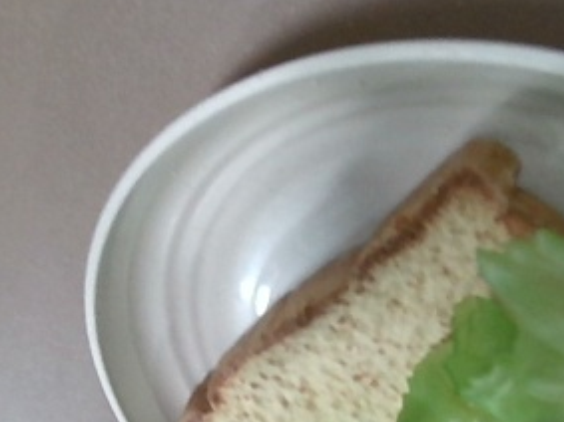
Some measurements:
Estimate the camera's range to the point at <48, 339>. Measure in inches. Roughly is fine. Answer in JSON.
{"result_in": 11}
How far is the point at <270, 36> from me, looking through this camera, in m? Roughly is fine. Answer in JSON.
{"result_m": 0.18}
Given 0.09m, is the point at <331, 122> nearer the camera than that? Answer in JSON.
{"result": false}
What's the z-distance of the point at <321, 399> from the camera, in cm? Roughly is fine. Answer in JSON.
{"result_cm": 19}
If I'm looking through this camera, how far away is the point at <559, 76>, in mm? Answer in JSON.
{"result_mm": 143}
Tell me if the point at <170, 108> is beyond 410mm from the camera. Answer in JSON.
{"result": false}
